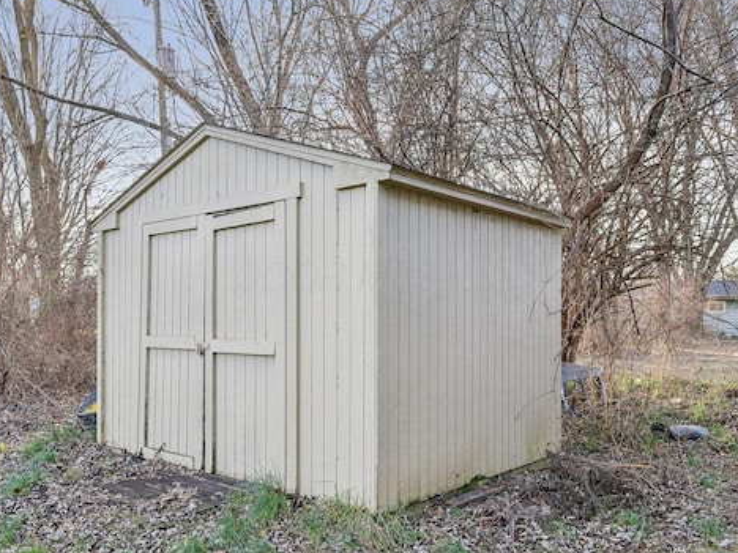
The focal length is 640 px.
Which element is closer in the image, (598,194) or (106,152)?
(598,194)

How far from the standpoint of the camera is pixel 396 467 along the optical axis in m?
3.72

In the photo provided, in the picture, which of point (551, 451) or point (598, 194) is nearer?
point (551, 451)

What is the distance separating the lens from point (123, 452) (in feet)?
17.1

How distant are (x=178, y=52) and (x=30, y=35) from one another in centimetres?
287

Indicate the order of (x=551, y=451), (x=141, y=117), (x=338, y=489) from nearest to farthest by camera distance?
(x=338, y=489)
(x=551, y=451)
(x=141, y=117)

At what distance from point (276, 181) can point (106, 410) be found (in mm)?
2823

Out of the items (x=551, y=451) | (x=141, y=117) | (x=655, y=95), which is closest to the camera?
(x=551, y=451)

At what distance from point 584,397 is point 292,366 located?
3.66 metres

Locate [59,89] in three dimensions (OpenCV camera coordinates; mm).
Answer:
(-4797, -2904, 9586)

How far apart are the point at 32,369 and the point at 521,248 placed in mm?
6036

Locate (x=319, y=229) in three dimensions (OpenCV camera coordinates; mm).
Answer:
(-312, -294, 3943)

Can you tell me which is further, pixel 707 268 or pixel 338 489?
pixel 707 268

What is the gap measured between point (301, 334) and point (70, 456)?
8.56 feet

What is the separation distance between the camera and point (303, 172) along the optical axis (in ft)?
13.2

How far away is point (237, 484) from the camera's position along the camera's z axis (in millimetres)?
4223

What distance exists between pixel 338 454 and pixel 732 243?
10.5 meters

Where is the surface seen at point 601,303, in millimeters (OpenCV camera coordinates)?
(2221, 257, 6231)

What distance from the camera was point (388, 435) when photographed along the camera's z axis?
12.0ft

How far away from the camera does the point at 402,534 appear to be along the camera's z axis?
3.42m

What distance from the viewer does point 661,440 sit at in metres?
5.71

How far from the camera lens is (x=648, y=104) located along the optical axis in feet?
19.6

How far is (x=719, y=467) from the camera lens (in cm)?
507
